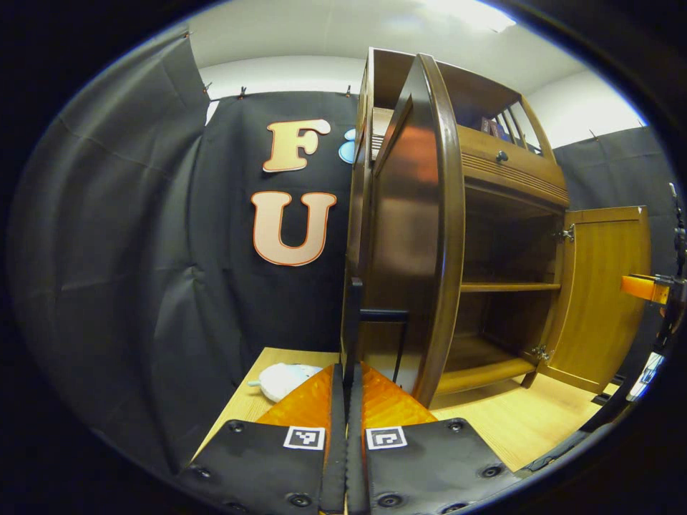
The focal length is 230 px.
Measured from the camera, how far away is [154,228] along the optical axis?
559 mm

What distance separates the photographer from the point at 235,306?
33.65 inches

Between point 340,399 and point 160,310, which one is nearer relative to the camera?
point 340,399

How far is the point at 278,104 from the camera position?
33.48 inches

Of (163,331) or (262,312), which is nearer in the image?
(163,331)

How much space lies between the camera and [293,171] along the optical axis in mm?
819

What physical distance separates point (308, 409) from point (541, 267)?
0.701 metres

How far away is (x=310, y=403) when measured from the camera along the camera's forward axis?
0.282 ft

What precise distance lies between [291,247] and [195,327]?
0.515 metres

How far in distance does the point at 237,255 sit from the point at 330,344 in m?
0.564

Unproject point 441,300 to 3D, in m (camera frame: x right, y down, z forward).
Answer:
(0.066, 0.033, 0.141)

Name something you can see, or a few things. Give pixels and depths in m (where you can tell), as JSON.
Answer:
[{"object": "pale wooden floor", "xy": [532, 422]}, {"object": "thin black bar handle", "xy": [354, 322], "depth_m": 0.119}]

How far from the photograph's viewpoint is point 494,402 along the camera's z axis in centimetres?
38.8

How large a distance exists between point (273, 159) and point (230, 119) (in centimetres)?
40.8

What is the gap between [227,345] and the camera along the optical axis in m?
0.816

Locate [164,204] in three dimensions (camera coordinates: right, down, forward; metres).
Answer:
(-0.622, -0.213, 0.599)

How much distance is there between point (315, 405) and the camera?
85mm

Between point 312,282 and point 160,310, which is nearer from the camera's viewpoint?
point 160,310
